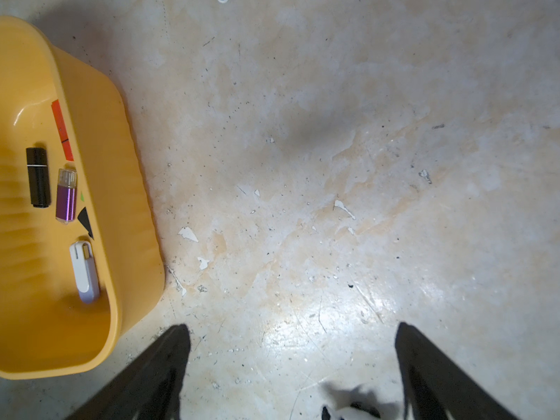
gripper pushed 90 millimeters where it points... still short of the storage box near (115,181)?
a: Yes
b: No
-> a: Yes
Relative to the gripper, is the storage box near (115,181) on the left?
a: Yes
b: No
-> a: Yes
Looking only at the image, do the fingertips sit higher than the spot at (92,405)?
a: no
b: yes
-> b: yes
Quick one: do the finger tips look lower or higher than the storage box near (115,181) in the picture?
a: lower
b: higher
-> a: lower
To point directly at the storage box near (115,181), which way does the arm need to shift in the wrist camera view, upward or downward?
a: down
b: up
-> b: up
